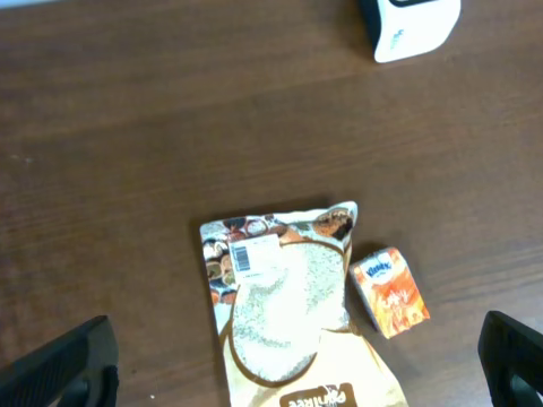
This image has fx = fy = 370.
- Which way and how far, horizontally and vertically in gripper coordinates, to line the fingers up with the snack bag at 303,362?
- Move the gripper 0.4 centimeters to the right and 21.0 centimeters down.
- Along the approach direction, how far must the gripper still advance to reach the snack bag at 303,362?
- 17.0 centimeters more.
